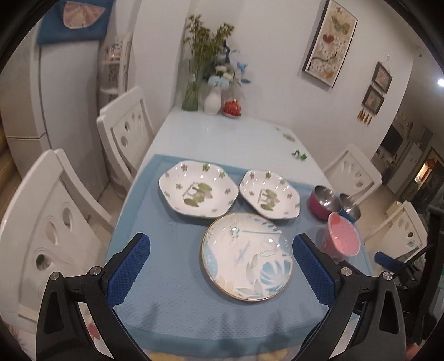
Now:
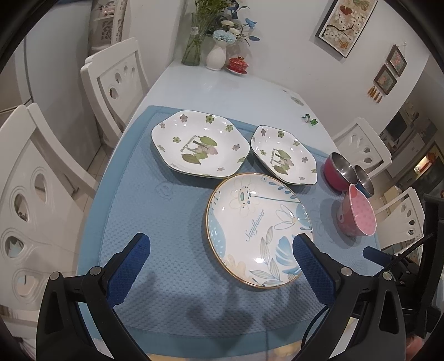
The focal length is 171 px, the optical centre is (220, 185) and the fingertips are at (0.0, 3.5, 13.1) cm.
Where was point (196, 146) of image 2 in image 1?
[195, 191]
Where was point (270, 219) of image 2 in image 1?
[255, 248]
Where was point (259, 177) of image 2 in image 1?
[245, 215]
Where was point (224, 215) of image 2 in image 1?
[216, 246]
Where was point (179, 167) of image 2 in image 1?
[181, 209]
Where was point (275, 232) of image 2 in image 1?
[260, 258]
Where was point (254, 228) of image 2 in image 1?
[241, 256]
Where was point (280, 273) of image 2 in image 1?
[263, 291]
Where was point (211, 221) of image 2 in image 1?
[206, 250]
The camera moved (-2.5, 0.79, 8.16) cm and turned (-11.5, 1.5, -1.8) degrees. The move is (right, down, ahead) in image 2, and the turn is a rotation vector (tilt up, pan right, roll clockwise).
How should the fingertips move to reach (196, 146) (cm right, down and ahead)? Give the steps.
Match in image 1: (195, 191)
Lens distortion: small
With the camera's turn undone = (195, 191) rotated by (11.5, -1.5, 1.8) degrees = (190, 155)
Disparity in y = 155 - 146 = 9 px, too small to triangulate
Depth by eye ~ 34.0 cm
Right of the camera ~ -4.9 cm
Down from the camera ~ -7.9 cm
Offset = (right, down, depth) - fingertips = (-4.9, -7.9, 34.0) - (0.0, 3.5, 13.1) = (-4.9, -11.4, 20.9) cm
Would closing now pinch that exact spot? no
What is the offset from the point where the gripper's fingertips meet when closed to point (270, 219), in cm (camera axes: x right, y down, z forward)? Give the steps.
Match in image 1: (255, 248)
Lens distortion: small
With the camera's turn undone = (255, 248) rotated by (11.5, -1.5, 1.8) degrees = (247, 212)
Disparity in x = 247 - 270 = -23 px
Pixels from centre = 247 - 220 = 27 px
Depth = (focal length * move right - pixels from centre * move ahead) / disparity = (171 * (-2.5) - 27 * 8.16) / (-23) = (-427.5 - 220.32) / (-23) = -647.82 / (-23) = 28.2 cm
Right of the camera ~ 8.6 cm
Down from the camera ~ 5.8 cm
Offset = (right, down, depth) - fingertips = (8.6, 5.8, 28.2) - (0.0, 3.5, 13.1) = (8.6, 2.3, 15.1) cm
Would closing now pinch that exact spot? no
